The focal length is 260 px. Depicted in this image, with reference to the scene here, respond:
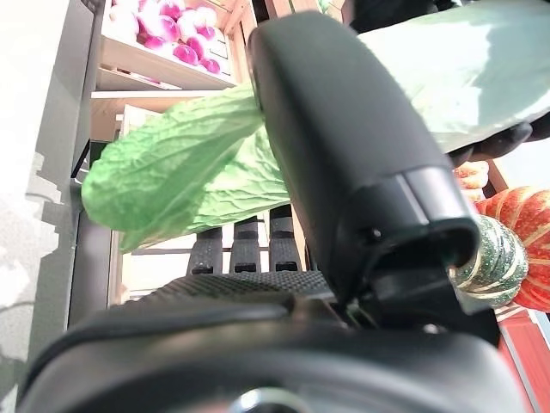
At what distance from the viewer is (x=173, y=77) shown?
55.2cm

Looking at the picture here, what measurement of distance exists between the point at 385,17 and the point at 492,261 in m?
0.37

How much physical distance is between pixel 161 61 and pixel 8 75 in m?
0.58

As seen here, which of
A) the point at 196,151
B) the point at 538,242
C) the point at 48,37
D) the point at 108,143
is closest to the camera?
the point at 196,151

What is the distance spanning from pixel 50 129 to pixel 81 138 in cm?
8.3

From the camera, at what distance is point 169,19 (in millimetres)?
713

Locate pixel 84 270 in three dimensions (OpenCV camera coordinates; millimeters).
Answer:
(-505, 181, 699)

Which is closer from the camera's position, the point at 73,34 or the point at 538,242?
the point at 538,242

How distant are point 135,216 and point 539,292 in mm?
606

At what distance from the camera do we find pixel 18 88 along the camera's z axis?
28.93 inches

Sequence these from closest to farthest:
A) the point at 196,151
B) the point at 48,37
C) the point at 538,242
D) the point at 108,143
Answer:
the point at 196,151 → the point at 538,242 → the point at 108,143 → the point at 48,37

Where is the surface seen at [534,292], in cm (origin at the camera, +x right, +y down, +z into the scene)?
(43.9, 14.8, 42.8)

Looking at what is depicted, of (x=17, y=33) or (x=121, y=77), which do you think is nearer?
(x=121, y=77)

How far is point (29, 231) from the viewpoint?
2.113ft

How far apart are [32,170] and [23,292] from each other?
322mm

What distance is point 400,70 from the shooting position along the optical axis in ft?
0.35

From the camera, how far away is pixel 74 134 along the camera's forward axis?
83.1 centimetres

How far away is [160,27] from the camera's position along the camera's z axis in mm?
681

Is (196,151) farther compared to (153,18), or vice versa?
(153,18)

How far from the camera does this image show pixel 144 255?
46.7 centimetres

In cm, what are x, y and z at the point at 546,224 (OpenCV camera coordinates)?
(43.7, 3.3, 40.9)

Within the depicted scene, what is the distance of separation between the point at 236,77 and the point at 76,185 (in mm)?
587

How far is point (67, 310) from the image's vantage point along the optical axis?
64.7 centimetres
